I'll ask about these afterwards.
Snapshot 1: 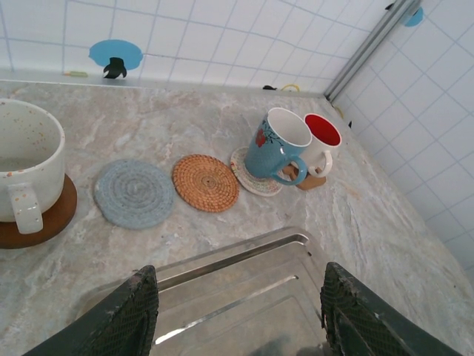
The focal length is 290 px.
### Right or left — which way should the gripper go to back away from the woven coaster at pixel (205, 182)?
right

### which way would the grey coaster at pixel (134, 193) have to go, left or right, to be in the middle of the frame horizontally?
right

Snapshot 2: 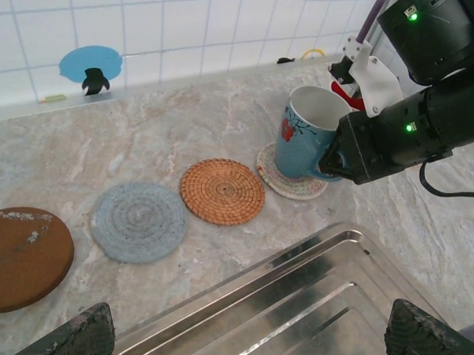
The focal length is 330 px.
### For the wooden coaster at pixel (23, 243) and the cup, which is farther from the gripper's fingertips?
the cup

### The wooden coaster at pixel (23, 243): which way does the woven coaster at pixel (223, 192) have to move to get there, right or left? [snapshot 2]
left

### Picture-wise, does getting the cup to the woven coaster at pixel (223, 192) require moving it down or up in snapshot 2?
down

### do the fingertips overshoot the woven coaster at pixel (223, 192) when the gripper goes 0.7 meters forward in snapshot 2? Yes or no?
yes

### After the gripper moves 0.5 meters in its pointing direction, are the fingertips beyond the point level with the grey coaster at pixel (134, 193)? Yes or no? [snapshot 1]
yes

